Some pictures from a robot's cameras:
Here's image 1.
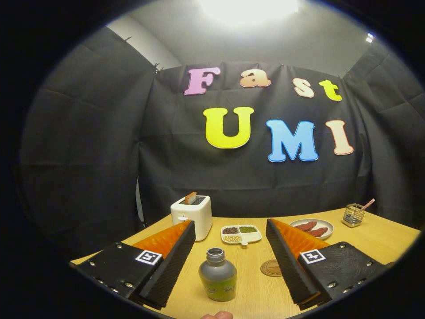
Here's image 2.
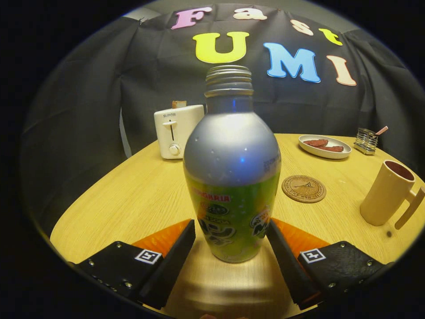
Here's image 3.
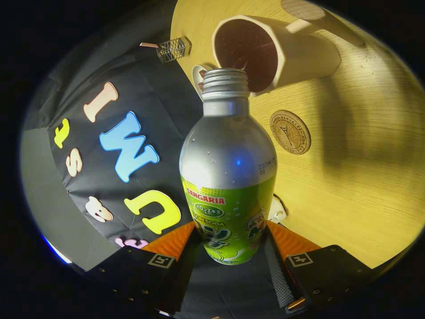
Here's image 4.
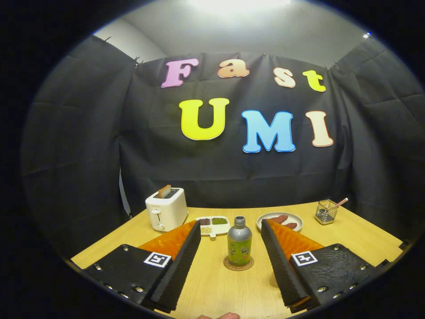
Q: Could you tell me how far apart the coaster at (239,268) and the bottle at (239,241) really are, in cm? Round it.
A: 12 centimetres
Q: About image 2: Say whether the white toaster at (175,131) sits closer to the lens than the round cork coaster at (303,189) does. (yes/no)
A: no
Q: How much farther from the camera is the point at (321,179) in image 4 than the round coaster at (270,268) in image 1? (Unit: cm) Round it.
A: 52 centimetres
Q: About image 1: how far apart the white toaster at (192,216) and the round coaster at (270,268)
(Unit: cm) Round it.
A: 29 centimetres
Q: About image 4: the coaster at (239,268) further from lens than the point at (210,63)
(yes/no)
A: no
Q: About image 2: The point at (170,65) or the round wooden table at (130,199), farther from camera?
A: the point at (170,65)
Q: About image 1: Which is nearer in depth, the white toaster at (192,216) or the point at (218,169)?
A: the white toaster at (192,216)
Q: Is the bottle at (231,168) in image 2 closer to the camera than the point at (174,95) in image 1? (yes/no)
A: yes
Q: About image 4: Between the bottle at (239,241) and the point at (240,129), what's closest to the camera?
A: the bottle at (239,241)
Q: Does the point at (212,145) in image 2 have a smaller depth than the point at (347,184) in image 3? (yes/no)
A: yes
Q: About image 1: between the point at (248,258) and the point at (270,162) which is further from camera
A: the point at (270,162)
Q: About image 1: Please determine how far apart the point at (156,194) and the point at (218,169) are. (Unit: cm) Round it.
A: 43 centimetres
